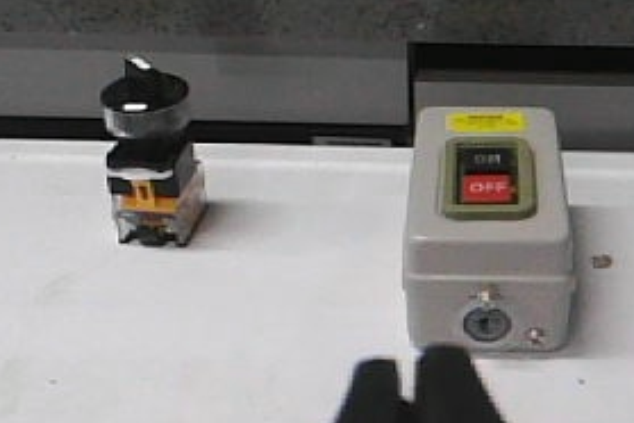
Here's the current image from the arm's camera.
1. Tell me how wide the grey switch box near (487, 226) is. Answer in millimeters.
56
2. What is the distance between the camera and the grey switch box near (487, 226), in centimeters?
38.4
